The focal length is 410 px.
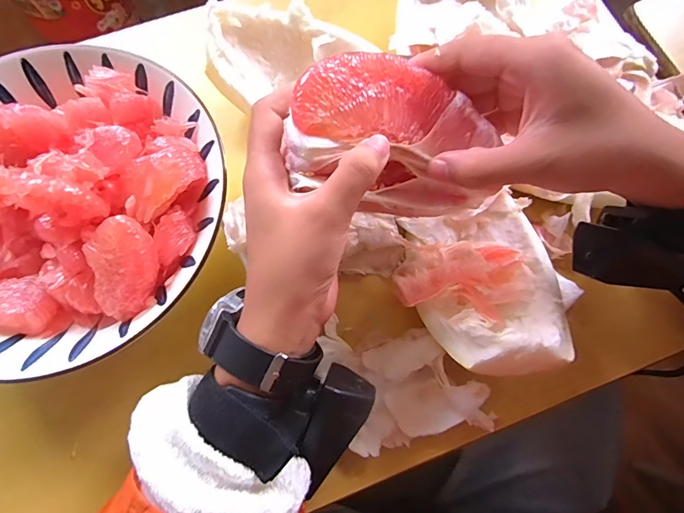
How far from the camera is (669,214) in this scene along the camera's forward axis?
0.207 metres

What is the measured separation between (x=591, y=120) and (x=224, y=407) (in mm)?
209

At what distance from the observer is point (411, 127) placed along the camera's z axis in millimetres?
213

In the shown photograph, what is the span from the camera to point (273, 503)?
0.601 feet

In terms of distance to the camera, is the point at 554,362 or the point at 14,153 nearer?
the point at 554,362

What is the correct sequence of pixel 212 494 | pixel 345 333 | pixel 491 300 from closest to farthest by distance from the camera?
1. pixel 212 494
2. pixel 491 300
3. pixel 345 333

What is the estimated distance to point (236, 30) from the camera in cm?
29.3

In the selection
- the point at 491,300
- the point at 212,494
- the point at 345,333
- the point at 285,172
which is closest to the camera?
the point at 212,494

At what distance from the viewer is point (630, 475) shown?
0.952 metres

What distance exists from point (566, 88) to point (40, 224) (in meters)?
0.283

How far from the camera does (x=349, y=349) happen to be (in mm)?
264

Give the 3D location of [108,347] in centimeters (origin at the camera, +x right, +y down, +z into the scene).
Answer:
(-12.2, 4.8, 21.4)

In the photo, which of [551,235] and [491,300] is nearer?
[491,300]

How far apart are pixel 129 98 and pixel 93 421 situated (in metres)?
0.207

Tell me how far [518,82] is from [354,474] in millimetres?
238

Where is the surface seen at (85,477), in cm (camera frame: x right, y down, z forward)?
(-15.9, 13.7, 25.3)

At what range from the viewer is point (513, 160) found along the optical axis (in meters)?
0.194

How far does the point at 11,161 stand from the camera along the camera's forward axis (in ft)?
0.869

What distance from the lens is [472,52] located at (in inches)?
7.90

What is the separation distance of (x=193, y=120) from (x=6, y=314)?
155 mm

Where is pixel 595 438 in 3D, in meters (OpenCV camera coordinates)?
(0.286, 0.205, 0.463)

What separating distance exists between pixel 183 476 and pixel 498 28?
0.344 metres

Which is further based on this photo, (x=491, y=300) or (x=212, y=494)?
(x=491, y=300)
